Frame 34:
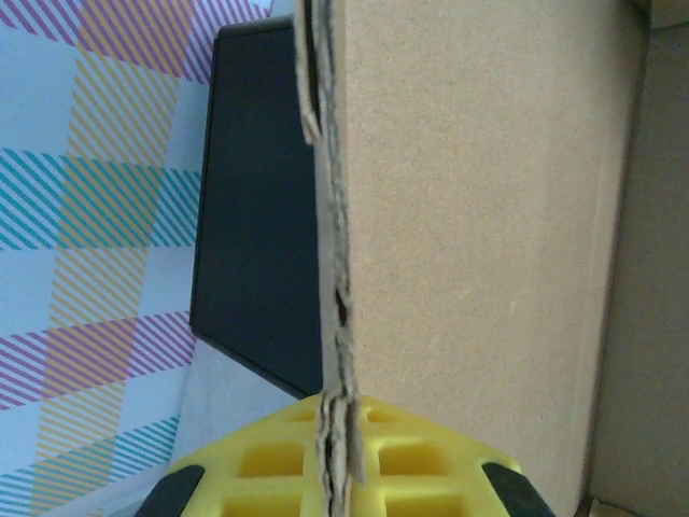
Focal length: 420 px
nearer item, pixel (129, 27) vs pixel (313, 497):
pixel (313, 497)
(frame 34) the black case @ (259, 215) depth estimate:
34.9 centimeters
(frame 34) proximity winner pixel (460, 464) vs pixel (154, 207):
pixel (460, 464)
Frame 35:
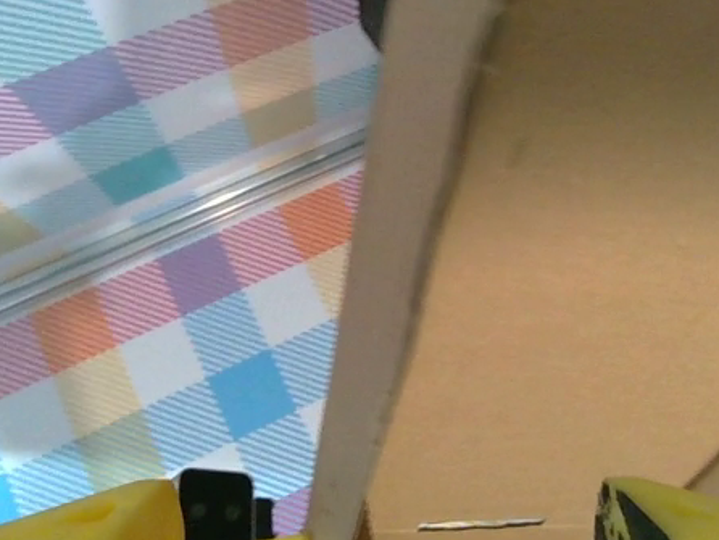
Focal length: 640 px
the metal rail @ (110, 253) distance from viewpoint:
82.6 centimeters
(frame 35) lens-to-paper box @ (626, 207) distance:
15.6 centimeters
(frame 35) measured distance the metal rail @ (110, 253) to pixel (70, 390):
17.9 centimeters
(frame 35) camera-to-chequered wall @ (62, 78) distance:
53.6 centimeters
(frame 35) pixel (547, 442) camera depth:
23.3 centimeters
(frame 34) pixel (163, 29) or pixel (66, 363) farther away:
pixel (66, 363)
